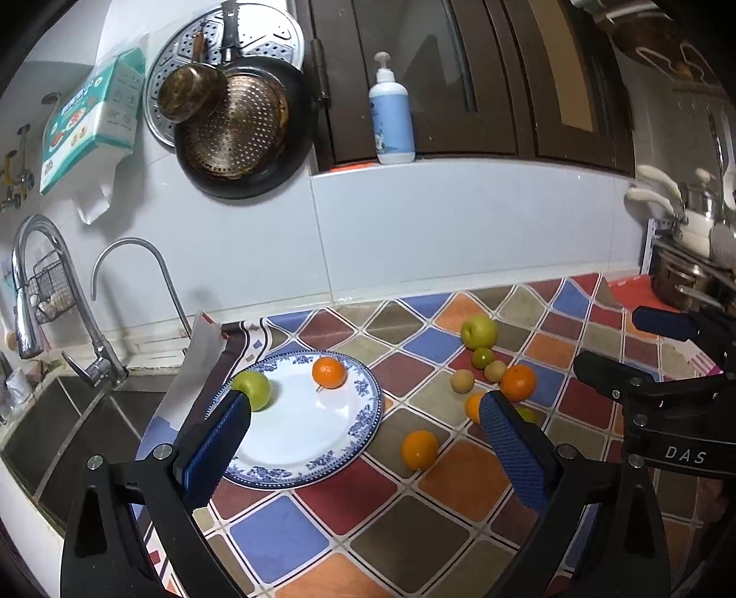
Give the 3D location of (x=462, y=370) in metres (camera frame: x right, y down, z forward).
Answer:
(0.111, 0.065, 0.301)

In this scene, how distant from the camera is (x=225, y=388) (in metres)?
0.34

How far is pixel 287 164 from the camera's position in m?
0.34

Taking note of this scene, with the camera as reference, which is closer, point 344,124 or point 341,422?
point 341,422

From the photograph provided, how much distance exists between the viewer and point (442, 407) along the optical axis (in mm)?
287

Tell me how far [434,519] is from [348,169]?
1.399 feet

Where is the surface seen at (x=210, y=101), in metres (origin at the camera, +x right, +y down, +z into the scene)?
(-0.202, -0.278, 0.253)

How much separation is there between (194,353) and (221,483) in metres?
0.21

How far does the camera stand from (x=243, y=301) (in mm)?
459

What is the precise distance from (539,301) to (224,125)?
55.7 centimetres

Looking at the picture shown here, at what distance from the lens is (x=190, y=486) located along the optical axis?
0.06 m

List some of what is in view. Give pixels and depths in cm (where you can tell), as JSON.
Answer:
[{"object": "orange", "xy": [329, 373], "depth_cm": 32.1}, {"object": "soap bottle", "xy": [391, 124], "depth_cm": 34.4}, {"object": "mat", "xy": [368, 520], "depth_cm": 18.4}, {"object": "blue-rimmed white plate", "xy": [322, 456], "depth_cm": 24.3}, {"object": "large green apple", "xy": [480, 330], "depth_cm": 34.1}, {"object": "sink", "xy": [55, 423]}]

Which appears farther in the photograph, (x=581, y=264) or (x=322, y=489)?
(x=581, y=264)

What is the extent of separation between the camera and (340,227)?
1.341 feet

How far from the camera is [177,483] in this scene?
5.5 cm

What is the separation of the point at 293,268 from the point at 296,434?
0.26 metres

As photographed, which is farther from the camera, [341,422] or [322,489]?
[341,422]

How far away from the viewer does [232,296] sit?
454 mm
